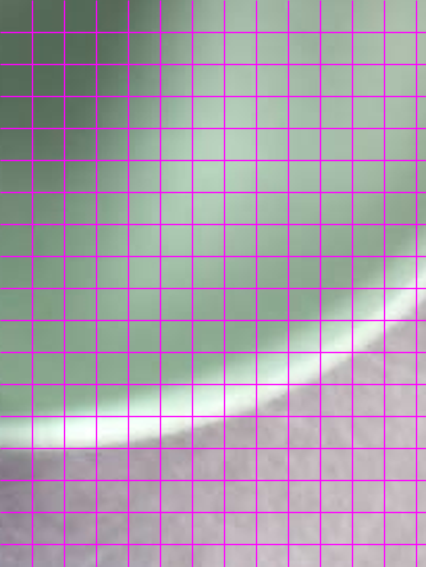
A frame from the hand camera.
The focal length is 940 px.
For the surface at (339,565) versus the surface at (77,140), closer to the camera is the surface at (77,140).
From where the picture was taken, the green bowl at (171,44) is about 18.1 cm away.
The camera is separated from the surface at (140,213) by 17.3 cm.
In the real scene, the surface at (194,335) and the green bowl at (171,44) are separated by 5.5 cm, point to point.
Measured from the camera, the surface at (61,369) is 15.9 cm away.
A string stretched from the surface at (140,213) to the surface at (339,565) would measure 12.9 cm.
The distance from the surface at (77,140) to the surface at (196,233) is 2.8 cm.
